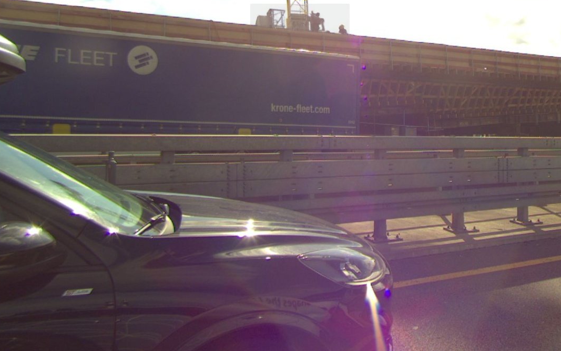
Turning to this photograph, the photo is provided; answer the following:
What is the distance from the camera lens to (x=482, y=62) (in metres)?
27.3

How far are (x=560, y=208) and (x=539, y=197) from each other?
1.22 meters

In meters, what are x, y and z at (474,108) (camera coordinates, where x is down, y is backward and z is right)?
(-3.89, -30.20, 11.87)

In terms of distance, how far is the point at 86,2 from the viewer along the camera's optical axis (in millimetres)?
20127

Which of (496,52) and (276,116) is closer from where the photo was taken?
(276,116)

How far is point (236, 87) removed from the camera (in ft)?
54.0

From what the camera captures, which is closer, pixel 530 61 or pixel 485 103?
pixel 530 61

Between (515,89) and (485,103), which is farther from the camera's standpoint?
(515,89)

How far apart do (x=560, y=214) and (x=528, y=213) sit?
51cm

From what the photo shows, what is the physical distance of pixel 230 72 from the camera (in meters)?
16.4

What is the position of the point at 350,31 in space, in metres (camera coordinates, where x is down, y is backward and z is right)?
(-6.61, -24.23, 3.37)

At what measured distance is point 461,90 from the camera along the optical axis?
32.7 meters

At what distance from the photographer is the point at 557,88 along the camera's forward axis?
34.8 meters

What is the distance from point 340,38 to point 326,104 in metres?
7.66

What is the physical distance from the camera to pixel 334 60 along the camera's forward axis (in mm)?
17684

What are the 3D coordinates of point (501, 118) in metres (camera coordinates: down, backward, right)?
(-3.51, -31.89, 14.37)

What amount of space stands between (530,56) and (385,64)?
1046 centimetres

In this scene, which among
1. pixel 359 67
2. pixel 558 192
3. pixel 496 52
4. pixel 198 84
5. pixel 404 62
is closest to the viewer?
pixel 558 192

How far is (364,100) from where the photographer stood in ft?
59.7

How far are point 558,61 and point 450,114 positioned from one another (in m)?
7.72

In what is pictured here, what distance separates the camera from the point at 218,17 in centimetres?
2190

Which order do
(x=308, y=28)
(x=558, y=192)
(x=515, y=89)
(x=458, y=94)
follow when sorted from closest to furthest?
(x=558, y=192) → (x=308, y=28) → (x=458, y=94) → (x=515, y=89)

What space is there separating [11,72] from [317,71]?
861 cm
